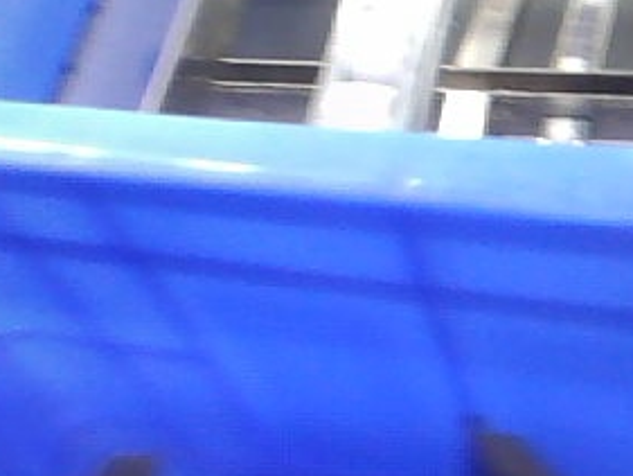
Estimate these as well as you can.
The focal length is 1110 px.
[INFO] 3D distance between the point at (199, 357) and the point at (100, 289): 3.4 cm
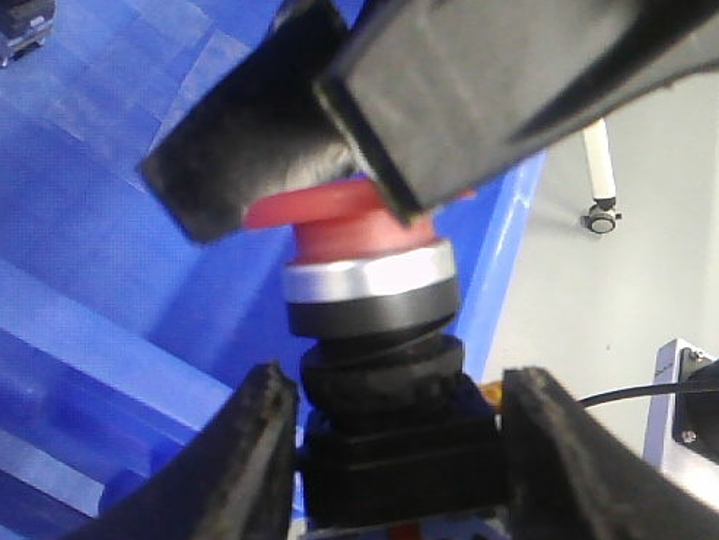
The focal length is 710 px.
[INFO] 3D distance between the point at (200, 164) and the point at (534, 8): 9.0 cm
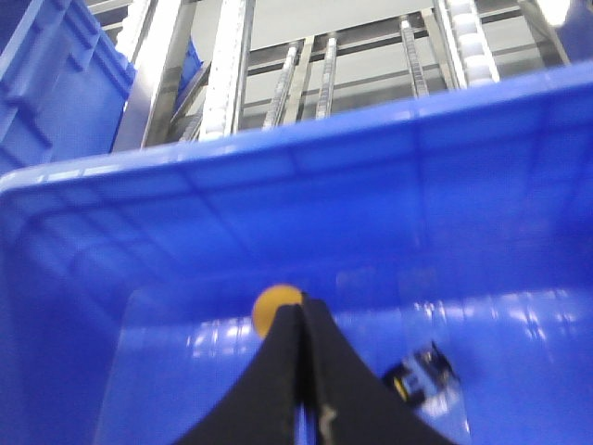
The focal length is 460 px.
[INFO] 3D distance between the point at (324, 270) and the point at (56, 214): 20.5 cm
